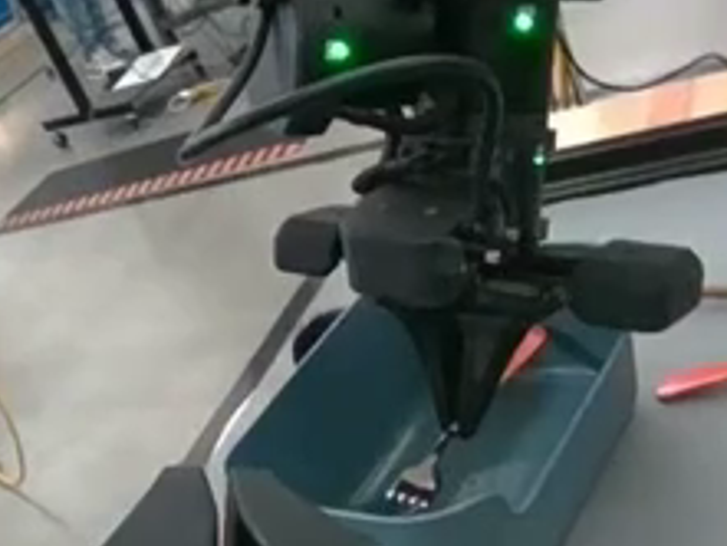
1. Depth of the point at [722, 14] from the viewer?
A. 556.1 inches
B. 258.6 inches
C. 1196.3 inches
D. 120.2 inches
D
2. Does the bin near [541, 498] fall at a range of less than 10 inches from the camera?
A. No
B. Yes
A
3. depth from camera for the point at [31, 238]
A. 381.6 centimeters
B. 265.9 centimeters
A
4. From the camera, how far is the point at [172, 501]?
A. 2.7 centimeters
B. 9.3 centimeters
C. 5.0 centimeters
B
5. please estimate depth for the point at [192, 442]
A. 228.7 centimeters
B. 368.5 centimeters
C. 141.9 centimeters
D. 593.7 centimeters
A
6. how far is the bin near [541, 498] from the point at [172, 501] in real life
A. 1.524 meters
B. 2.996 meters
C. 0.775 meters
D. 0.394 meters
D
